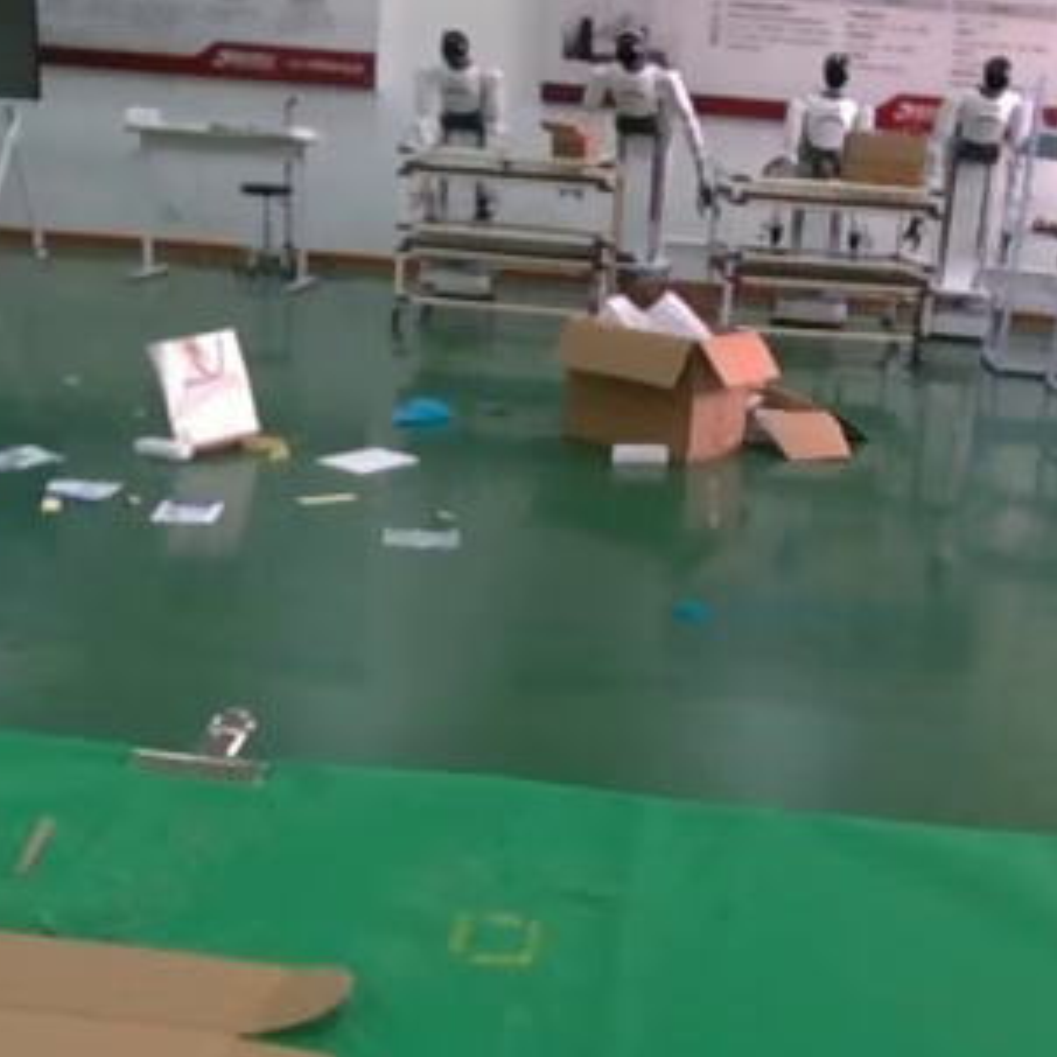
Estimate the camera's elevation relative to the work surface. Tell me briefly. The camera is 35.4 cm above the work surface.
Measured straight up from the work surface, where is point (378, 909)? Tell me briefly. Measured up from the work surface, point (378, 909) is at 0.0 cm.
